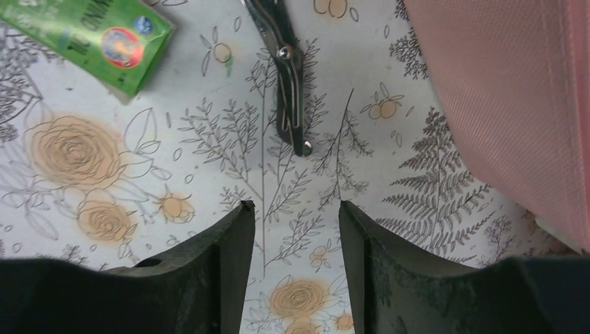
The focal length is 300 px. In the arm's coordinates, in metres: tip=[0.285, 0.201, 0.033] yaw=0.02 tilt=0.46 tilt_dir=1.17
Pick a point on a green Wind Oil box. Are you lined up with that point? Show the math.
Green Wind Oil box: pixel (109, 35)
Where the gripper would land: (285, 177)
Gap right in the picture: about -0.069 m
Gap up in the picture: about 0.079 m
Picture right, in the arm's axes = (cos(yaw), sin(yaw)) = (cos(0.02), sin(0.02)) = (1.000, 0.020)
Picture up, in the arm's axes = (-sin(yaw), cos(yaw)) = (-0.020, 1.000)
Move = gap right * picture right + gap up * picture up = -0.069 * (1.000, 0.020) + 0.079 * (-0.020, 1.000) = (-0.071, 0.078) m
New position = tip + move = (0.285, 0.201) + (-0.071, 0.078) = (0.214, 0.279) m
Length of the move = sqrt((-0.071)^2 + 0.078^2) = 0.105 m
Lined up (within 0.02 m)? 0.105 >= 0.02, so no
